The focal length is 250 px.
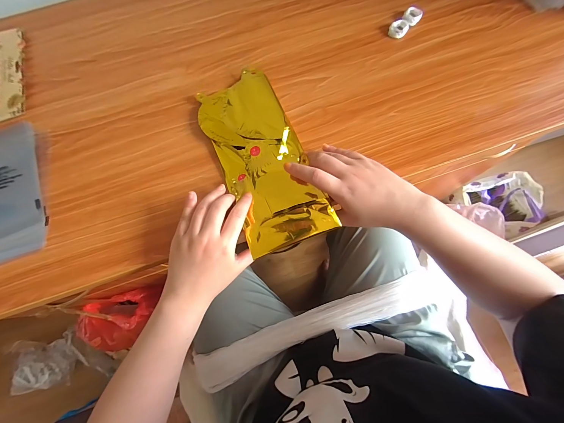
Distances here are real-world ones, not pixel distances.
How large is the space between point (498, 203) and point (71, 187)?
125.1 centimetres

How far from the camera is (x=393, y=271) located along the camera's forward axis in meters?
0.488

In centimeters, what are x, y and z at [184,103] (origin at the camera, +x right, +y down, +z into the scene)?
(-15.8, -17.4, 40.7)

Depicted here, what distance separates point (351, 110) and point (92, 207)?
40.3 centimetres

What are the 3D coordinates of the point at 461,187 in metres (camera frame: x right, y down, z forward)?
(0.647, -0.085, 0.910)

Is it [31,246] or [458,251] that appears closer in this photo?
[458,251]

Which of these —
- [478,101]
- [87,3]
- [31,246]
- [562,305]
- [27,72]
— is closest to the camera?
[562,305]

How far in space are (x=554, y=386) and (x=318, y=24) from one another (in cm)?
55.7

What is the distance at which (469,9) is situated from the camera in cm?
43.7

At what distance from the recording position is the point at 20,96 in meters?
0.411

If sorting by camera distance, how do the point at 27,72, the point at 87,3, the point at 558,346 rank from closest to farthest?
the point at 558,346 → the point at 27,72 → the point at 87,3

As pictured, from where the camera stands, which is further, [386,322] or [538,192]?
[538,192]

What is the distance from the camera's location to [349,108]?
390 mm

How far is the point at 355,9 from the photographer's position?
1.471ft

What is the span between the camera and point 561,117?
1.233ft

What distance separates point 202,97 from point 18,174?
11.57 inches

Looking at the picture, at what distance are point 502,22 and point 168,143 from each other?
0.583 meters

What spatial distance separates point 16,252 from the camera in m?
0.344

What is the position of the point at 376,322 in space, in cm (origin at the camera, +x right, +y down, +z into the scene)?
(17.5, 20.5, 46.4)

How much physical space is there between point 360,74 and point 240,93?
0.196 m

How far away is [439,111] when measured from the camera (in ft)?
1.262

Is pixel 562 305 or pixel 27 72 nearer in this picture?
pixel 562 305

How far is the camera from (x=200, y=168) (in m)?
0.371
